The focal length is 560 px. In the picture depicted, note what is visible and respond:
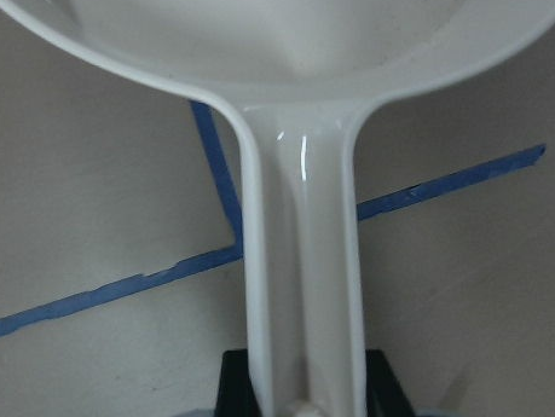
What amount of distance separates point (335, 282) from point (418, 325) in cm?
22.3

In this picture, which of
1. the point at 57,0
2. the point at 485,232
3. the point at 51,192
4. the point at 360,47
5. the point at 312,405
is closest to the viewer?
the point at 312,405

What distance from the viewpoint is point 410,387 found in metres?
0.351

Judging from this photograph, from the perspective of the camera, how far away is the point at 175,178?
32.3 cm

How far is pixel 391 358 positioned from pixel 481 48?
226 mm

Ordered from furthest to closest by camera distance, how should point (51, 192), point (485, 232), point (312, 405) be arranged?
1. point (485, 232)
2. point (51, 192)
3. point (312, 405)

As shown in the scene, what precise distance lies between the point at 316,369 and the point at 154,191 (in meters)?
0.207

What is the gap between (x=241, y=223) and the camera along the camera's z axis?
33.0 centimetres

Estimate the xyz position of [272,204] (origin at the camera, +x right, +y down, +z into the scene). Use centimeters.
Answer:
(-0.1, -0.1, 14.4)

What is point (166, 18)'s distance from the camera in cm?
19.7

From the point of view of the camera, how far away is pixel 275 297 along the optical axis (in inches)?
5.50

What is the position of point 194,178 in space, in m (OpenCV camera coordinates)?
(-0.048, -0.018, 0.324)

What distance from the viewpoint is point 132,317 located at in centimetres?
33.3

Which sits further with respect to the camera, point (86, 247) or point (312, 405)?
point (86, 247)

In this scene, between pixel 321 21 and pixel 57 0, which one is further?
pixel 321 21

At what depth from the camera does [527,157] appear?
336 millimetres

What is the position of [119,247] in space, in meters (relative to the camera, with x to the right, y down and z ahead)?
(-0.093, 0.023, 0.327)

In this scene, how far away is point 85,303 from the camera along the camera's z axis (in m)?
0.330

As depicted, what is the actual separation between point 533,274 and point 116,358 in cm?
25.6

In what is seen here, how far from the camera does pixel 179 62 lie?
19.6 centimetres

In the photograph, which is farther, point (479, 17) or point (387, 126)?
point (387, 126)

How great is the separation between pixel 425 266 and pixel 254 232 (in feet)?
0.727

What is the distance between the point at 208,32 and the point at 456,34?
86 millimetres
